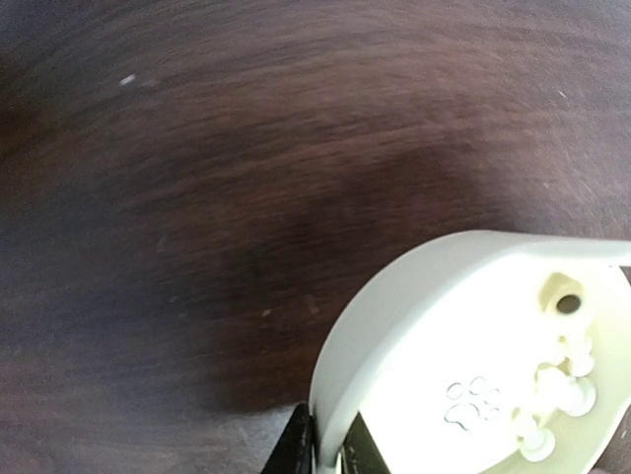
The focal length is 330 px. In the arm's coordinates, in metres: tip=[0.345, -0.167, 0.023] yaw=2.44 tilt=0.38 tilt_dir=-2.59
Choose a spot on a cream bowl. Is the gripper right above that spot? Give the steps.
Cream bowl: pixel (414, 297)
Where the gripper would land: (328, 418)
Gap right in the picture ≈ 0.017 m
Gap up in the picture ≈ 0.043 m
Picture right, in the arm's axes = (cos(yaw), sin(yaw)) = (cos(2.44), sin(2.44)) = (-0.764, 0.645)
Picture up, in the arm's axes = (-sin(yaw), cos(yaw)) = (-0.645, -0.764)
Move = gap right * picture right + gap up * picture up = 0.017 * (-0.764, 0.645) + 0.043 * (-0.645, -0.764) = (-0.041, -0.022) m
Goal = tip + move = (0.345, -0.167) + (-0.041, -0.022) = (0.304, -0.189) m
Distance to move = sqrt((-0.041)^2 + (-0.022)^2) = 0.047 m
Lined up (within 0.02 m)? 0.047 >= 0.02, so no
